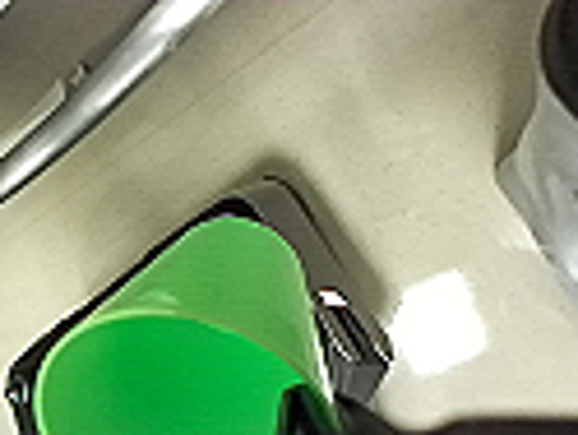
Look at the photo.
**Question:** Along the viewing direction, how far away is the pale floor at (x=381, y=141) in cm? Reply in plain English.
**Answer:** Along the camera's viewing axis, the pale floor at (x=381, y=141) is 77.9 centimeters out.

**Question:** Along the viewing direction, how far away is pixel (x=265, y=159) in cm? Reply in plain English.
**Answer:** Along the camera's viewing axis, pixel (x=265, y=159) is 84.9 centimeters out.

**Question:** Along the viewing direction, how far away is pixel (x=529, y=349) in cm? Reply in plain English.
**Answer:** Along the camera's viewing axis, pixel (x=529, y=349) is 72.0 centimeters out.

